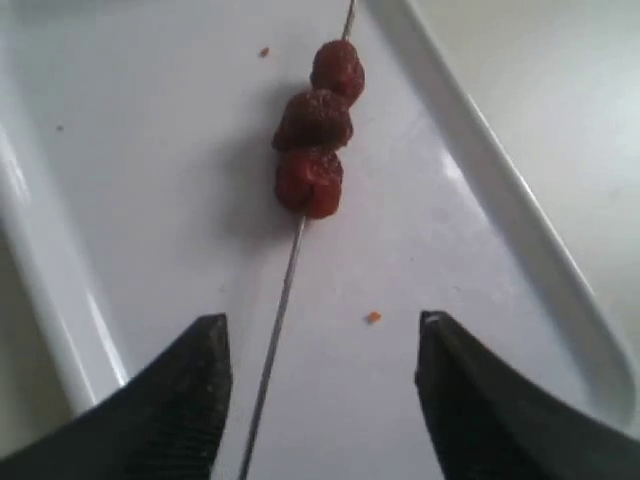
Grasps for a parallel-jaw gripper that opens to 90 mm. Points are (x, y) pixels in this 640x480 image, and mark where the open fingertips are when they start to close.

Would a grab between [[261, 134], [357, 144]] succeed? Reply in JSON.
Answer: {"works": true}

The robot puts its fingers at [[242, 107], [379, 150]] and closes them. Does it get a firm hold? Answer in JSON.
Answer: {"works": true}

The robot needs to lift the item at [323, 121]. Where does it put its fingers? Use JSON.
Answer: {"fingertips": [[254, 113], [367, 152]]}

